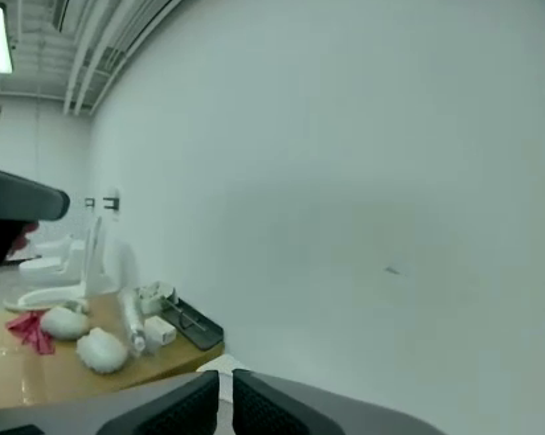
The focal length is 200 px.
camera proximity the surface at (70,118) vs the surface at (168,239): the surface at (168,239)
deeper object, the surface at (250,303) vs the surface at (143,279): the surface at (143,279)
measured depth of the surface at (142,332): 460 mm
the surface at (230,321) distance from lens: 590 mm
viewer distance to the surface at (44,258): 1171 mm
